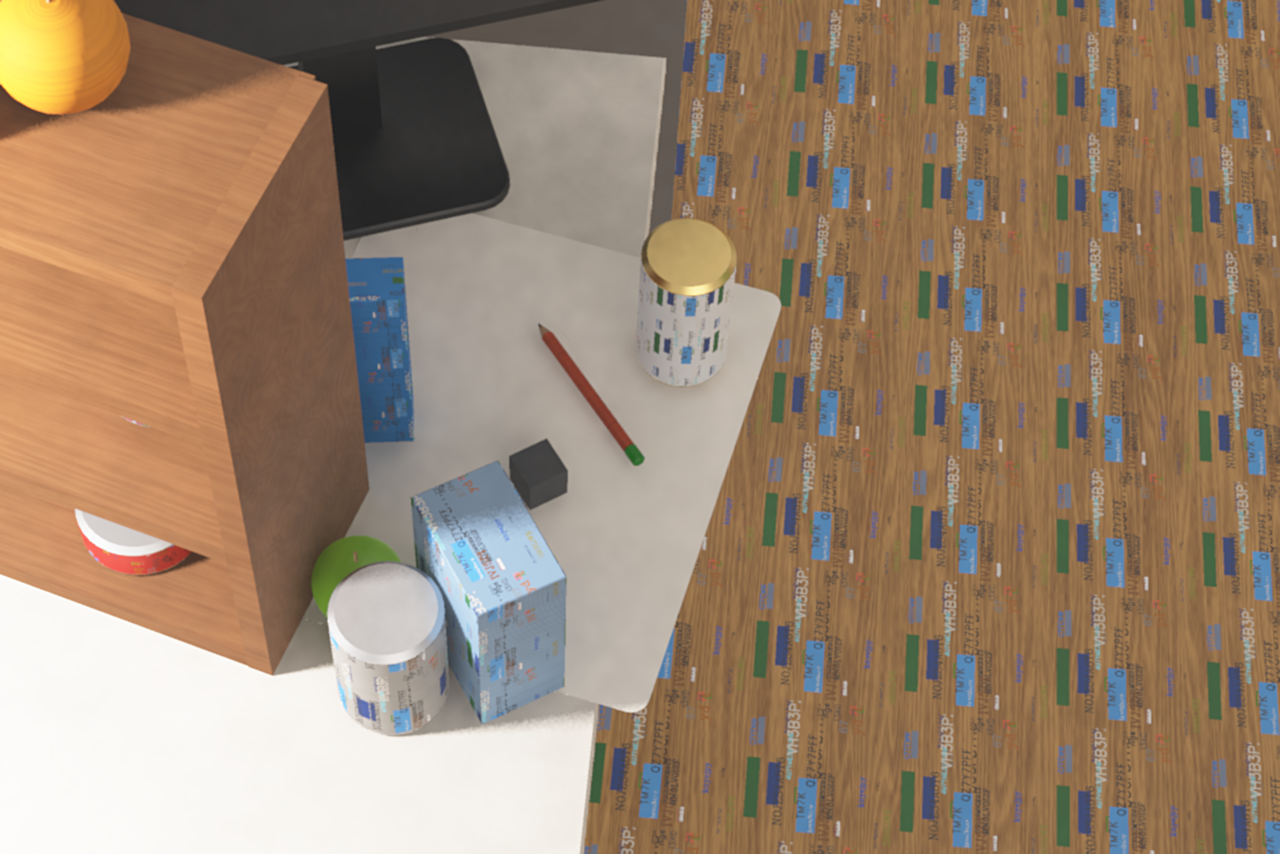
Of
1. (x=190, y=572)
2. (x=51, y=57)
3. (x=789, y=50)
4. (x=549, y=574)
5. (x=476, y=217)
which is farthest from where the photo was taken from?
(x=789, y=50)

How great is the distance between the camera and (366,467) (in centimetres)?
180.0

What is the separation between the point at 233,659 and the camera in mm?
1749

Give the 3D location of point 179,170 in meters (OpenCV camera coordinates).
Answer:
(-0.251, -0.140, 1.423)

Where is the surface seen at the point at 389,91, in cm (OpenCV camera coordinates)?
(-19.3, -25.8, 200.8)

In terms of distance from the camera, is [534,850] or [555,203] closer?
[534,850]

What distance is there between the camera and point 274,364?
1532 millimetres

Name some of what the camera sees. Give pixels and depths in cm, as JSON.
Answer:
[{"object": "block", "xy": [538, 474], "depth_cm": 180.3}, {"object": "pencil", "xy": [592, 397], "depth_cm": 186.4}]

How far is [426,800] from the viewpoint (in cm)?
170.2

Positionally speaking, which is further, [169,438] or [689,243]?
[689,243]

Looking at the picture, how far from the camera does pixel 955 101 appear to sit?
3259 mm

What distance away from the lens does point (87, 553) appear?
69.75 inches

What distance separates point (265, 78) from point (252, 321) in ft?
0.45

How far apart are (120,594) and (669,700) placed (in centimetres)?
112.5

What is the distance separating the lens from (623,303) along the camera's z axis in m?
1.92

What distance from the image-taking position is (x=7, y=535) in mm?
1777

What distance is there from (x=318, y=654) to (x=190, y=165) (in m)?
0.45

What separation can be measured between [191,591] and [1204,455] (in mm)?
1556
